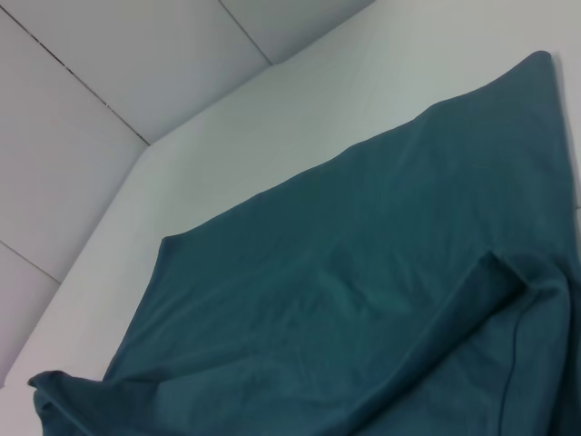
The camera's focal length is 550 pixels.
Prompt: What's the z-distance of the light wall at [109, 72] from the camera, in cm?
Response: 110.4 cm

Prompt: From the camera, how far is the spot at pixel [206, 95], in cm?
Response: 109.4 cm

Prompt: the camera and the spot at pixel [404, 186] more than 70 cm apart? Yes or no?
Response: No

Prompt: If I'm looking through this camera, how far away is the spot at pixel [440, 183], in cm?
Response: 45.8 cm

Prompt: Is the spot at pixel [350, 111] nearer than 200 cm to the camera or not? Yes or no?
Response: Yes

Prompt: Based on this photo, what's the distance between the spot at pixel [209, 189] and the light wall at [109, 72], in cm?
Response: 45.1 cm

